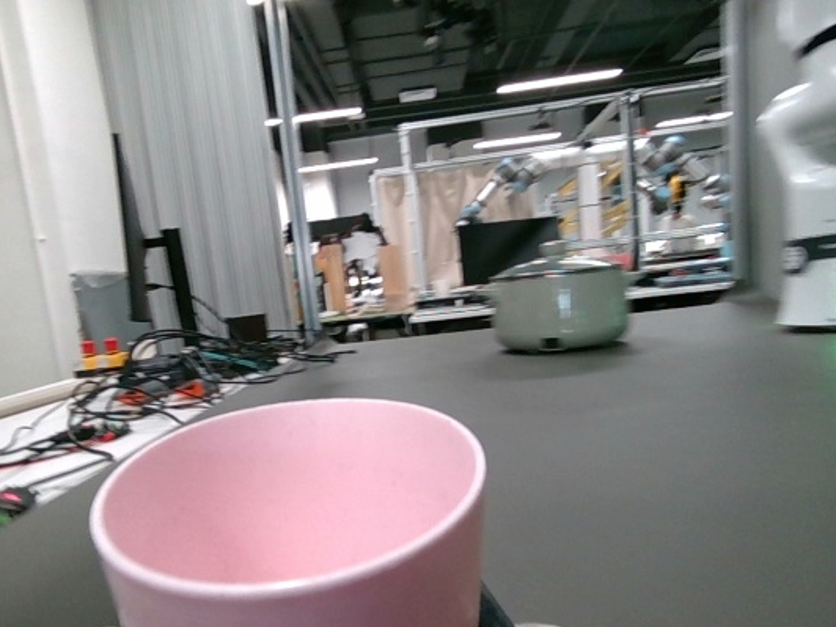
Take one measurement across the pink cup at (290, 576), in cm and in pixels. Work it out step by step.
Actual size ~ 5.6 cm
Edge pixels: (106, 576), (480, 576)
Size in the image = 480 - 106 = 374 px
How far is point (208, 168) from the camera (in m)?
2.810
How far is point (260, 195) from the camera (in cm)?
279.8
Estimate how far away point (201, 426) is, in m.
0.131
